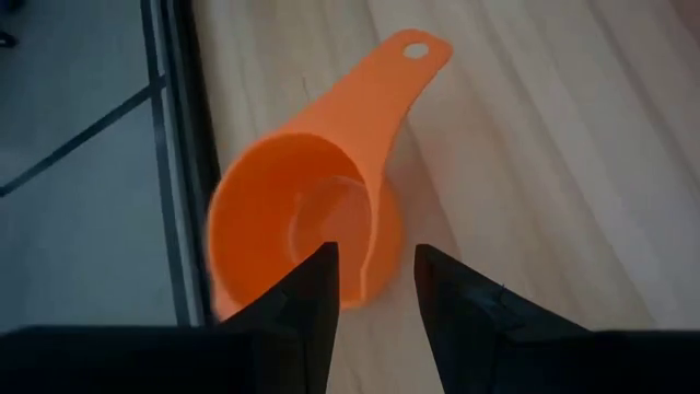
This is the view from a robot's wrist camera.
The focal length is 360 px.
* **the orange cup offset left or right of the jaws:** 1.4 inches to the left
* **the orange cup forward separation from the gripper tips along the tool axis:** 2.9 inches
